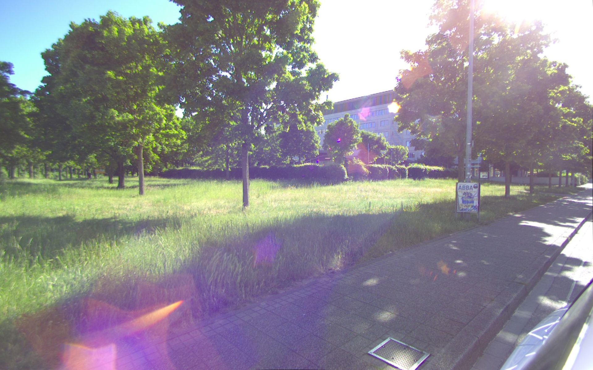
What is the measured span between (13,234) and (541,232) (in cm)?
1132

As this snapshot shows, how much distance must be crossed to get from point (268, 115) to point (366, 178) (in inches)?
964

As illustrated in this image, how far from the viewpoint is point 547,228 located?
27.9 ft

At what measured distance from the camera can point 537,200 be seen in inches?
685

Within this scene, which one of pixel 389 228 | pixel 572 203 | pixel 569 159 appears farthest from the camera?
pixel 569 159

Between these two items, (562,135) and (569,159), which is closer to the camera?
(562,135)

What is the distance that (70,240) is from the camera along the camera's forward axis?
4.87 meters

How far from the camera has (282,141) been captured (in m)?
40.9

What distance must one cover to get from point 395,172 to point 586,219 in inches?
1132

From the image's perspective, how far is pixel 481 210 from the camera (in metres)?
11.0

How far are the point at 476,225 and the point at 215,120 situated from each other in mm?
9668

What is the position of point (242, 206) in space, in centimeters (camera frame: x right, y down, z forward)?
(-180, 87, 1106)

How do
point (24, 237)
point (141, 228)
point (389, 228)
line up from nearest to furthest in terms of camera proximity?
point (24, 237) → point (389, 228) → point (141, 228)

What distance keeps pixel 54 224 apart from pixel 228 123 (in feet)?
21.4

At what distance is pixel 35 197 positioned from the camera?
11821 millimetres

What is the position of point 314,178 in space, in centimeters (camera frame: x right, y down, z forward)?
(248, -26, 3386)

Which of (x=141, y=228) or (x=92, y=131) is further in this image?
(x=92, y=131)

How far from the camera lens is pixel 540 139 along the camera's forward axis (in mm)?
19751

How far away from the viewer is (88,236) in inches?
211

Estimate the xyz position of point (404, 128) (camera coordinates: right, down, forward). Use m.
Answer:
(5.34, -2.44, 14.65)

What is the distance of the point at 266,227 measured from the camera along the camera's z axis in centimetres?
665

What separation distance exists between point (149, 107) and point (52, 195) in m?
5.77

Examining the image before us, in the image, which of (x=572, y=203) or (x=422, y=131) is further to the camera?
(x=572, y=203)
